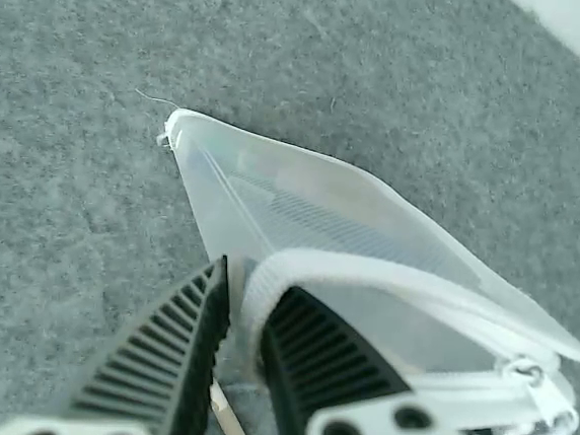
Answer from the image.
pixel (291, 356) depth value (cm): 9.6
closer to viewer pixel (546, 388) vs pixel (504, 96): pixel (546, 388)
3D dist pixel (546, 388) to pixel (454, 20) (cm): 37.7
pixel (521, 379) compared to pixel (461, 124), nearer: pixel (521, 379)
pixel (218, 57) camera range (cm): 34.0
